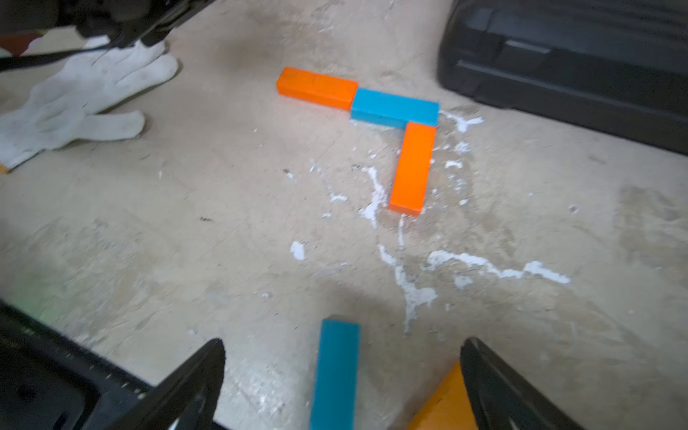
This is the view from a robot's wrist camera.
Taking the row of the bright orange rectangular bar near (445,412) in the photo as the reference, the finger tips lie above it.
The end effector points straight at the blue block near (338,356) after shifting 0.4 centimeters to the left and 7.4 centimeters down.
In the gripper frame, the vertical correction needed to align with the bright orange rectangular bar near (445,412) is 9.2 centimeters down.
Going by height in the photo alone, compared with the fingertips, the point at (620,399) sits lower.
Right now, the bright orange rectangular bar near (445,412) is 11.7 centimeters from the gripper tips.
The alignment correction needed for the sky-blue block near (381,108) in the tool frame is 3.9 centimeters to the right and 6.7 centimeters up.
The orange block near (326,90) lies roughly 24.7 centimeters from the fingertips.
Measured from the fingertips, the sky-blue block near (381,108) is 22.5 centimeters away.
